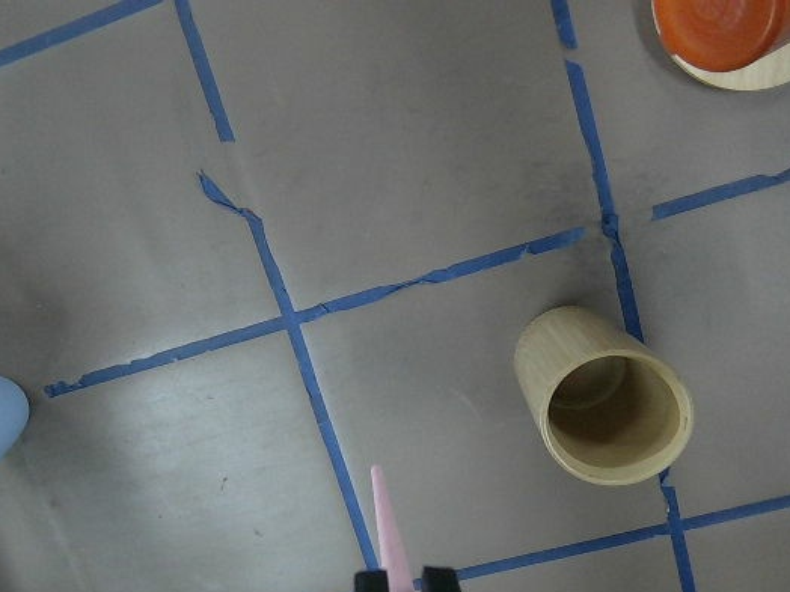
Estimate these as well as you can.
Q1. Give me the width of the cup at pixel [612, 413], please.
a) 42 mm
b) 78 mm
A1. b)

